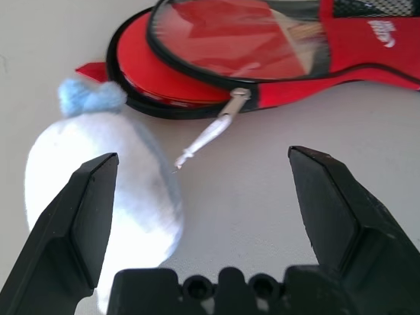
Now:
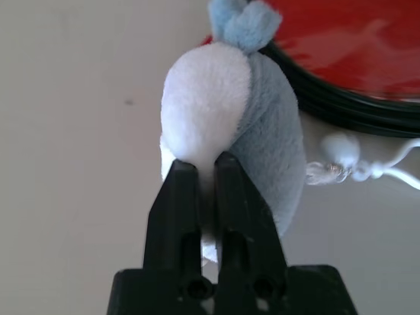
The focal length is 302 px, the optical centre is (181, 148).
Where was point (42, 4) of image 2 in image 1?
out of view
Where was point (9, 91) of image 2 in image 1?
out of view
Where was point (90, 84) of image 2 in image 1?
[19, 116]
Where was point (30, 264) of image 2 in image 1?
out of view
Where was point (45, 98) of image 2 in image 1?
out of view
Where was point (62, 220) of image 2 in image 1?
out of view
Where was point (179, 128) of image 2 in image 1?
[91, 142]
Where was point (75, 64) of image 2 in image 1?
[6, 99]
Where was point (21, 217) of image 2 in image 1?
out of view
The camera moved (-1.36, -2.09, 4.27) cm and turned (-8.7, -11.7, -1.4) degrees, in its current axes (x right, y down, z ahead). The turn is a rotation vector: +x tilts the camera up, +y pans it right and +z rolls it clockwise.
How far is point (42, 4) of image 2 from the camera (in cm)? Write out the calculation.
In image 1: out of view, so can't triangulate
Estimated depth ≈ 25.8 cm
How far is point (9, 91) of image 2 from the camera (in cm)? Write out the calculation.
In image 1: out of view, so can't triangulate
Estimated depth ≈ 21.8 cm
